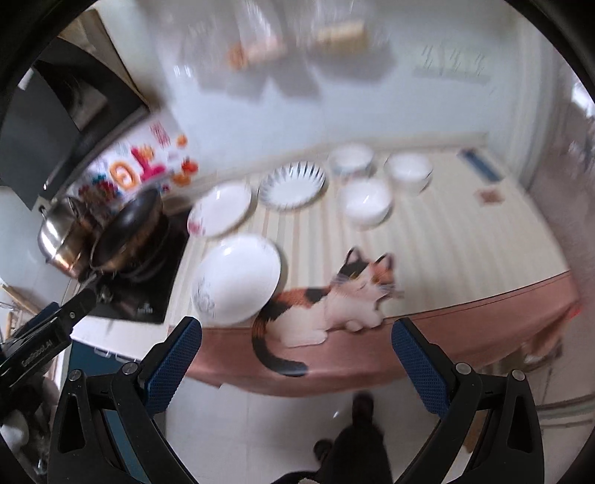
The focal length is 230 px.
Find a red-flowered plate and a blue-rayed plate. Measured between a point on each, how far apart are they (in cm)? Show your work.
Red-flowered plate: pixel (221, 210), depth: about 63.7 cm
Blue-rayed plate: pixel (292, 184), depth: about 61.7 cm
Difference across the image: about 21.7 cm
Depth difference = 63.7 - 61.7 = 2.0 cm
Distance = sqrt(difference across the image^2 + depth difference^2) = sqrt(21.7^2 + 2.0^2) = 21.8 cm
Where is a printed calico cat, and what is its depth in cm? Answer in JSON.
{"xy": [335, 302], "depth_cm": 38.9}
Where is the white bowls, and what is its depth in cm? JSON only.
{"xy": [366, 201], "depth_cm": 49.5}
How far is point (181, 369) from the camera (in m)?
0.084
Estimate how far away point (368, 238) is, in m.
0.450
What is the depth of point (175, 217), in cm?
69.5
